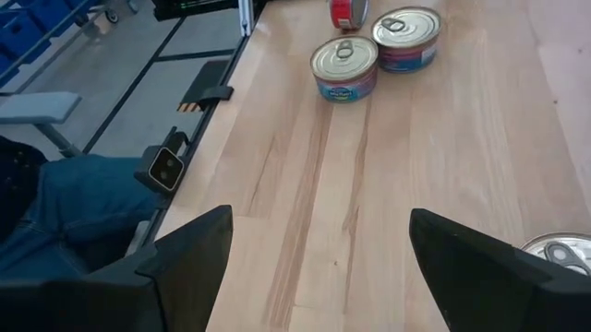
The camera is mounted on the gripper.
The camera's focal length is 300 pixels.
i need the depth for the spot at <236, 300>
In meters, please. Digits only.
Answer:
0.282
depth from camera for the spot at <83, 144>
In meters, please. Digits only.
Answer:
1.965
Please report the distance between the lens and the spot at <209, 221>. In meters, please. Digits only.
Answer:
0.088
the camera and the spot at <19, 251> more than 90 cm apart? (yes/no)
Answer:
no
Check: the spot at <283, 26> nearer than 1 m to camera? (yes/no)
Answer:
yes
